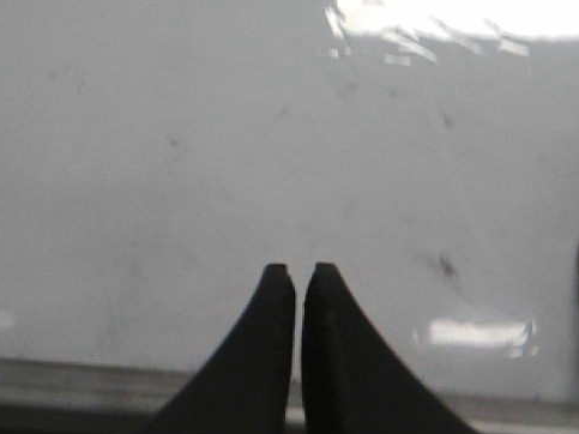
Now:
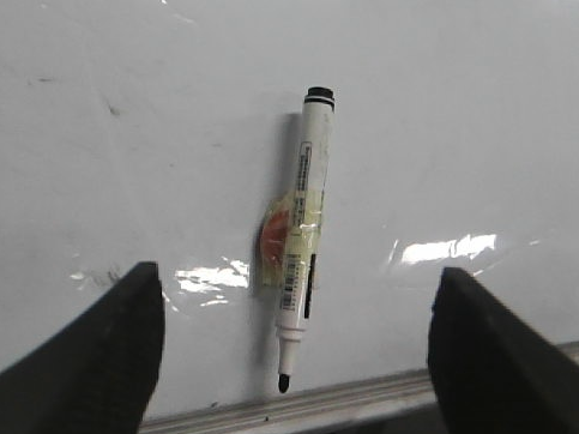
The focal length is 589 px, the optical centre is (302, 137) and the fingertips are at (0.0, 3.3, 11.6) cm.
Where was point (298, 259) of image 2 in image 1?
out of view
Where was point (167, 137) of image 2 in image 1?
[495, 146]
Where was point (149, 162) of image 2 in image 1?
[477, 167]
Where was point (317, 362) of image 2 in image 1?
out of view
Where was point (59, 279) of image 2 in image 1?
[400, 256]
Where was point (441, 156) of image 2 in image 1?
out of view
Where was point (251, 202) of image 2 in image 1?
[576, 213]
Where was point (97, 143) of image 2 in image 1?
[433, 147]
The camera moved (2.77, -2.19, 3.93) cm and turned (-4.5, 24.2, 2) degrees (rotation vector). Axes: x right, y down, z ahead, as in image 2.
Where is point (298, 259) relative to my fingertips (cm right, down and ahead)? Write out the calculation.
Same point in image 1: out of view, so can't triangulate
Depth ≈ 26.8 cm
Right of the camera = (x − centre x) × depth ÷ focal length = (298 − 302) × 26.8 ÷ 589 = -0.2 cm
Down from the camera = (y − centre y) × depth ÷ focal length = (259 − 137) × 26.8 ÷ 589 = 5.6 cm
Offset = (right, down, depth) − fingertips = (-0.2, 5.6, 26.8) − (0.0, 3.3, 11.6) = (-0.2, 2.3, 15.2) cm
Would closing now pinch that exact spot? no
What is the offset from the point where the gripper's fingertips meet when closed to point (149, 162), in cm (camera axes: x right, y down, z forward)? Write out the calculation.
Same point in image 1: (477, 167)
Lens distortion: small
Corrected for the turn = (477, 167) rotated by (4.5, -24.2, -2) degrees = (223, 118)
Disparity in x = 223 − 149 = 74 px
Pixels from centre = 223 − 302 = -79 px
Depth = (focal length × move right − pixels from centre × move ahead) ÷ disparity = (589 × 2.77 − (-79) × 3.93) ÷ 74 = (1631.53 − (-310.47)) ÷ 74 = 1942 ÷ 74 = 26.2 cm
Right of the camera = (x − centre x) × depth ÷ focal length = (149 − 302) × 26.2 ÷ 589 = -6.8 cm
Down from the camera = (y − centre y) × depth ÷ focal length = (162 − 137) × 26.2 ÷ 589 = 1.1 cm
Offset = (right, down, depth) − fingertips = (-6.8, 1.1, 26.2) − (0.0, 3.3, 11.6) = (-6.8, -2.2, 14.6) cm
Would closing now pinch that exact spot? no
